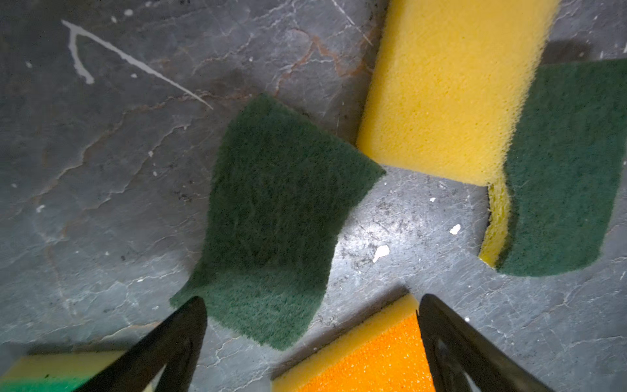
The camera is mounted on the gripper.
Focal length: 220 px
Operator: Suppose the dark-green sponge at pixel (567, 150) leans over sideways onto the yellow sponge at pixel (375, 358). Which side of the dark-green sponge at pixel (567, 150) should be propped, left or right, camera's view?
Robot: left
Operator: If the image is cropped to the columns between its right edge and the dark-green sponge at pixel (567, 150)'s center, is the yellow sponge at pixel (375, 358)'s center inside the crop?
Robot: no
